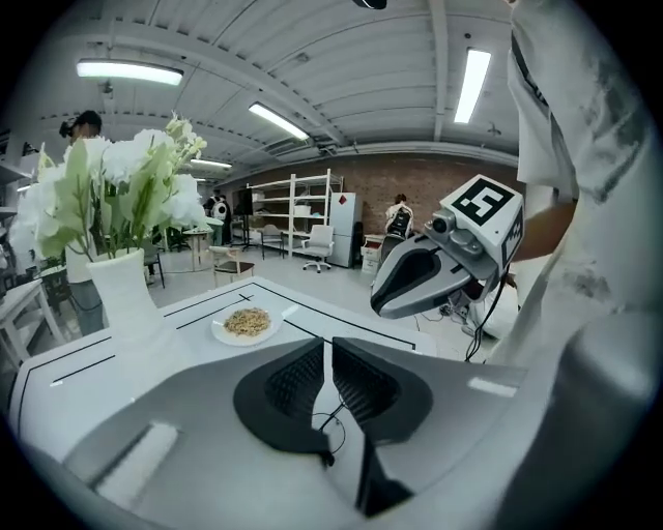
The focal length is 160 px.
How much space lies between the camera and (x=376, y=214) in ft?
11.071

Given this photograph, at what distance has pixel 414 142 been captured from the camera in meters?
2.290

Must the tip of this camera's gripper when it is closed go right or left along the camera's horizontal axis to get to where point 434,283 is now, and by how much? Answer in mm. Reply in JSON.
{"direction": "right", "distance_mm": 99}

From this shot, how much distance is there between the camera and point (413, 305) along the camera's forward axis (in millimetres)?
138

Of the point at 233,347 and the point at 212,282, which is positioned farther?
the point at 212,282

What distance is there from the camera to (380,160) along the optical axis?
9.957 feet

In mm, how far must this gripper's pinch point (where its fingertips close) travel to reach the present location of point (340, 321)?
278

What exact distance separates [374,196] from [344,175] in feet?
3.071

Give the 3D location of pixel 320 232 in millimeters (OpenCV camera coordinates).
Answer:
(-117, -615, 3268)

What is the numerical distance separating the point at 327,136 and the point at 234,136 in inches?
87.01

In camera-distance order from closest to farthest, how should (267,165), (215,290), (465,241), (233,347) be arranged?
(465,241) < (233,347) < (215,290) < (267,165)

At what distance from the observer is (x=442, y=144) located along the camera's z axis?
80.34 inches

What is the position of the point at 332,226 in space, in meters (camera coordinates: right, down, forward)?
(0.127, -0.753, 3.282)

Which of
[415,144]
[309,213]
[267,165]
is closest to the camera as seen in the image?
[415,144]

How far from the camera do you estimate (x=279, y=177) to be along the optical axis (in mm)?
4575

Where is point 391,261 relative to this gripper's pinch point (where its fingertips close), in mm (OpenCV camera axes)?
(72, -53, 73)

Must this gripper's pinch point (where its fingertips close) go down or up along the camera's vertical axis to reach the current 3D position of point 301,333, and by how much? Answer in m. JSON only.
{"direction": "down", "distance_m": 0.105}

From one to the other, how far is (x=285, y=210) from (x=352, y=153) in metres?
2.519

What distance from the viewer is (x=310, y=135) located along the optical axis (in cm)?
304.1

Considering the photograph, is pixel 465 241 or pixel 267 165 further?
pixel 267 165

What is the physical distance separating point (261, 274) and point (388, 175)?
3.380 m

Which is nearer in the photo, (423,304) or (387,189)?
(423,304)

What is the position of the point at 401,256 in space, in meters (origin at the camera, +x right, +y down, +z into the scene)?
(0.091, -0.006, 0.178)

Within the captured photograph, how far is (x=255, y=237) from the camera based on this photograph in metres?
4.710

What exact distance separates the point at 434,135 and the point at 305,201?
336.2cm

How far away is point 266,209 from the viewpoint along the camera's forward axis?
490.6cm

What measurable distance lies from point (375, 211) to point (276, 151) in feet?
10.132
